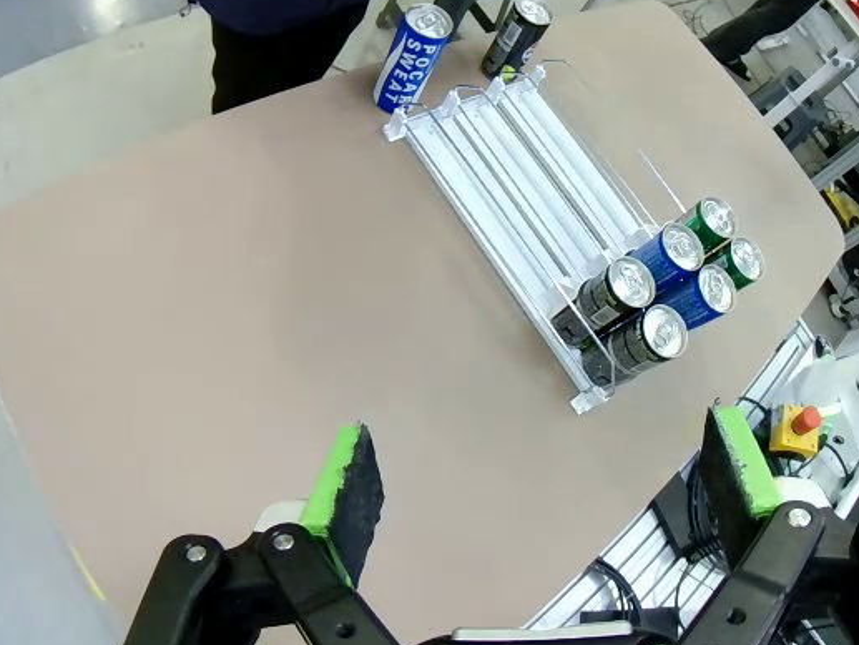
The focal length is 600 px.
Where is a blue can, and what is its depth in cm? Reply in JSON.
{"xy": [426, 25], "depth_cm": 57.9}
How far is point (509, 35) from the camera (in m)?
0.69
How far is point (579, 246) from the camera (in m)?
0.69
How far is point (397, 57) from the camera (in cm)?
60.7
